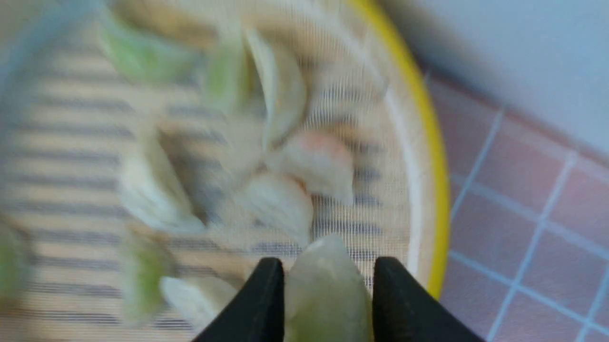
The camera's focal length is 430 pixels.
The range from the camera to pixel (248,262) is 211 mm.
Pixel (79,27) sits 219 mm from the camera.
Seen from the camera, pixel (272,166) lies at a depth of 212 mm.
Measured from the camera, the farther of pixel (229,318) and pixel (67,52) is pixel (67,52).
